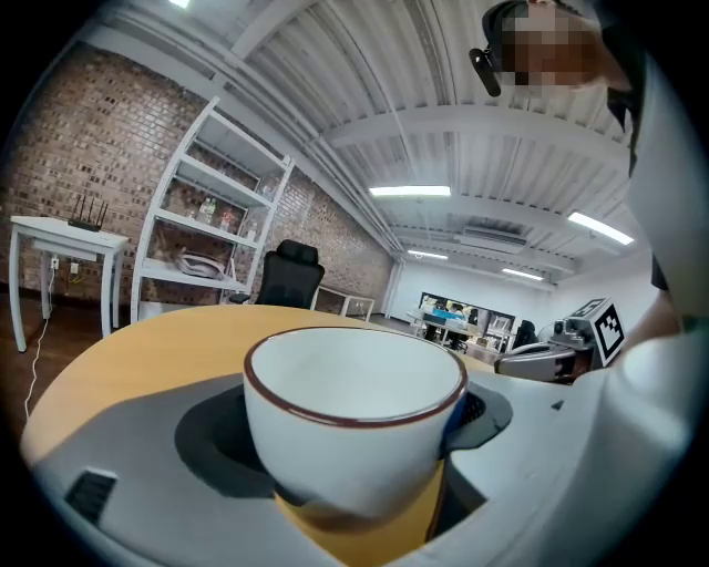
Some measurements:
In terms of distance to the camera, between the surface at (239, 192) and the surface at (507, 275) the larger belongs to the surface at (507, 275).
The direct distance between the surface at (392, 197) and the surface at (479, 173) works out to 167 cm.
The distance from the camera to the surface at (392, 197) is 315 cm.
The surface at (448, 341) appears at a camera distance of 366 cm.
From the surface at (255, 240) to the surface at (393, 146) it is 231 cm.
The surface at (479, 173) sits 183 cm from the camera.
